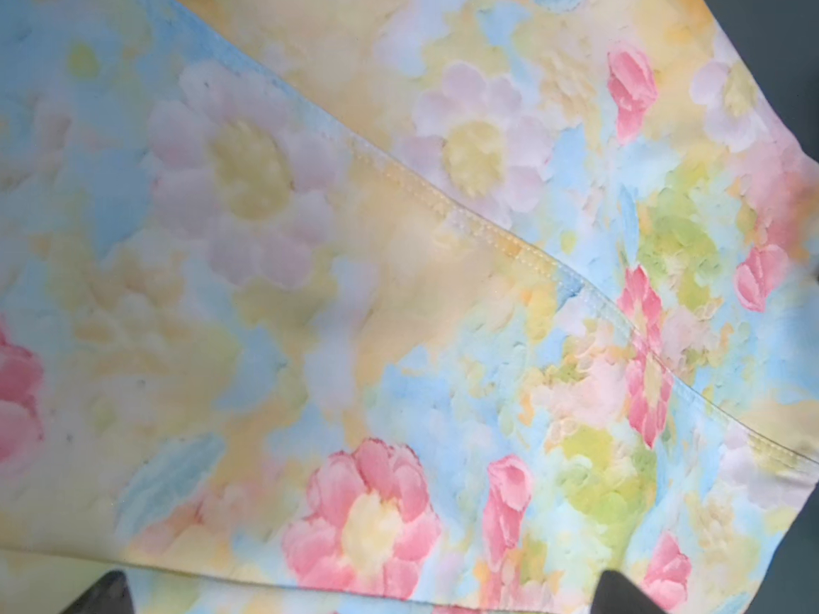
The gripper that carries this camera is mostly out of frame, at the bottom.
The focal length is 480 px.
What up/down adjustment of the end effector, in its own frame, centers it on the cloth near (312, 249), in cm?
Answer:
4.7 up
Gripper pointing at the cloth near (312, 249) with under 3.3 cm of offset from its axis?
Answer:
No.
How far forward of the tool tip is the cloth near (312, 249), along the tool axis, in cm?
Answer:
7.3
